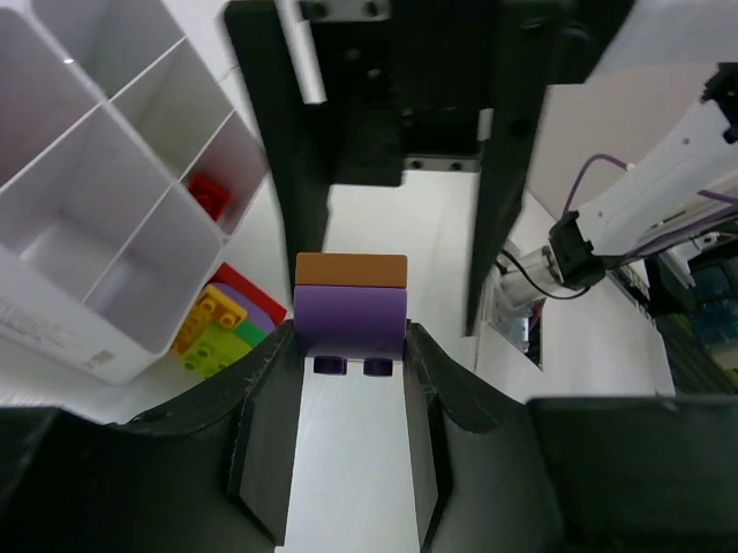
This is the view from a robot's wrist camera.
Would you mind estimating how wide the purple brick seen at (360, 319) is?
Around 18mm across.
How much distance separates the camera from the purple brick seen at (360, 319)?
That's 127mm.
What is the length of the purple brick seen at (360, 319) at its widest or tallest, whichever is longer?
It measures roughly 31mm.
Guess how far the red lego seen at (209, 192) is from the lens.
370mm or so.
